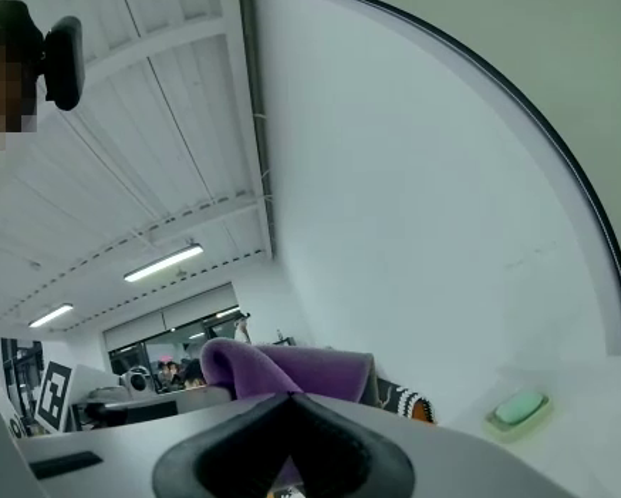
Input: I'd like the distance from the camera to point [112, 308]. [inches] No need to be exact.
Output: Roughly 131 in from the viewpoint.
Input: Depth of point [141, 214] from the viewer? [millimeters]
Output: Depth: 2014 mm.
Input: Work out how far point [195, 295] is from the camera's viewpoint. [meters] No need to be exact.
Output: I'd say 3.74 m.
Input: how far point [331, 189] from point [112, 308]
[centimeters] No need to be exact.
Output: roughly 498 cm
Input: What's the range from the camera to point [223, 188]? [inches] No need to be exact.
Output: Point [223, 188] sits about 92 in away.
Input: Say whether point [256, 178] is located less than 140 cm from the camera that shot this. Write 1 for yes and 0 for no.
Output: 0
